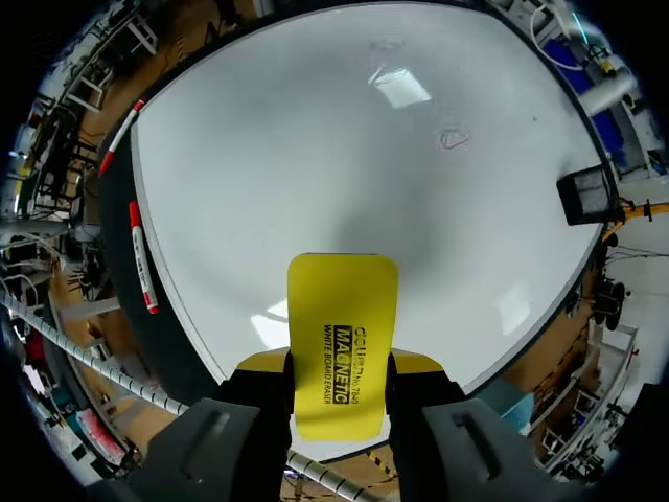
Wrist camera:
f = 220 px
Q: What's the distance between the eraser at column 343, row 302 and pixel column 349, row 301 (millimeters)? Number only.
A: 3
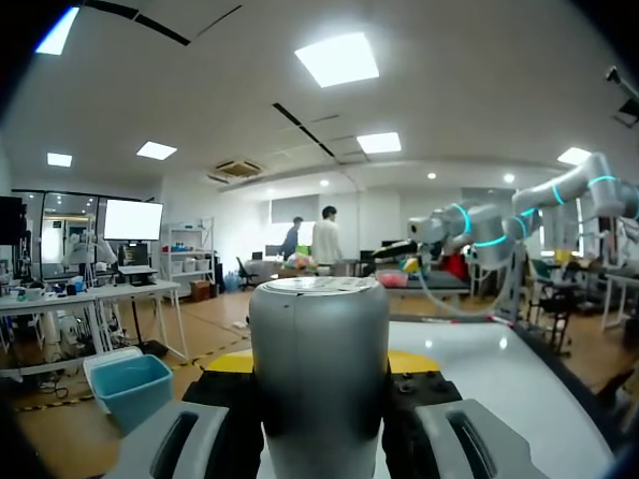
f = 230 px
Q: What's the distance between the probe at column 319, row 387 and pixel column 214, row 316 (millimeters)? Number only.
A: 3590
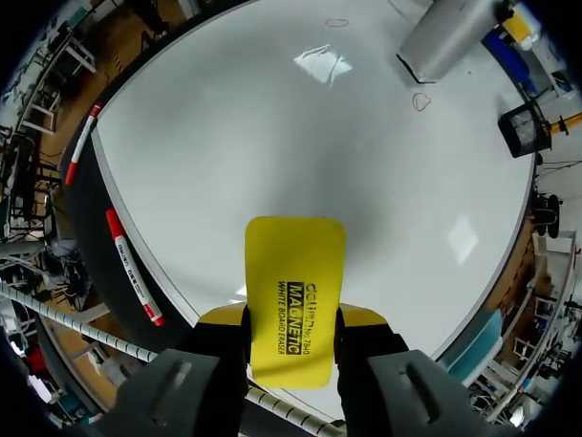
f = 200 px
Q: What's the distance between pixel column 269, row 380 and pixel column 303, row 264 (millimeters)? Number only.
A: 76
